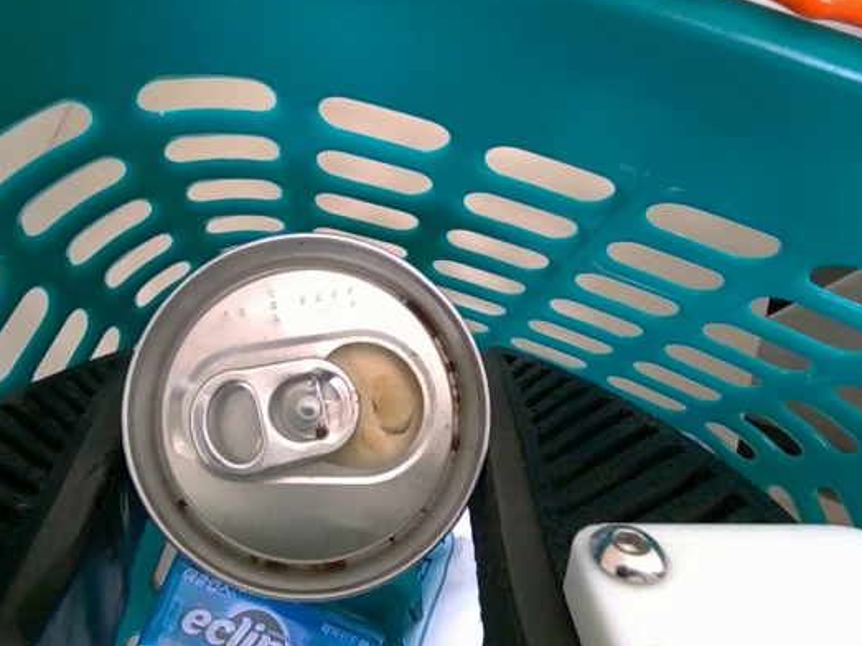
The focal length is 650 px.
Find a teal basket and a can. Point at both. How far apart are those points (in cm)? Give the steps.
Teal basket: pixel (628, 157), depth ≈ 11.4 cm
Can: pixel (307, 407), depth ≈ 10.2 cm
Offset across the image ≈ 7.1 cm
Depth offset = 11.4 − 10.2 = 1.2 cm
Straight-line distance = √(offset across the image² + depth offset²) = √(7.1² + 1.2²) = 7.2 cm
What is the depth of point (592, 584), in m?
0.07
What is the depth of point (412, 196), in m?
0.15
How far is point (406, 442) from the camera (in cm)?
10.4
